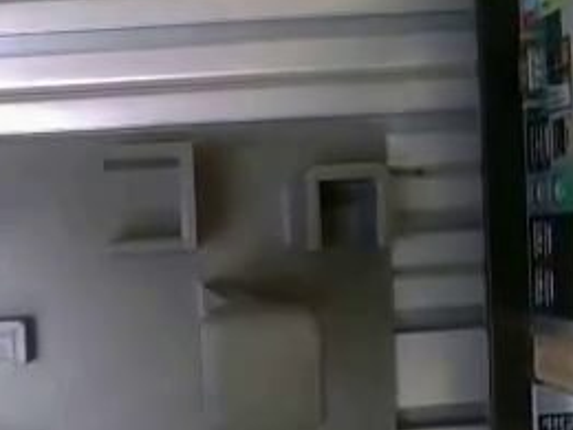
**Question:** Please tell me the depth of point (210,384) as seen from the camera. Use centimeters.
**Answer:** 20.2 centimeters.

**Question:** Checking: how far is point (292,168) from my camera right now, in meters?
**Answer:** 0.345 meters.

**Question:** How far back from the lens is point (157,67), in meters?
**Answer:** 0.346 meters.

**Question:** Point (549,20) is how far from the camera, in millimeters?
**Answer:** 325 millimeters.

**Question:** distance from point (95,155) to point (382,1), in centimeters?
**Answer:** 13.0 centimeters.

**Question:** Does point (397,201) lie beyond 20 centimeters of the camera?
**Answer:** Yes.

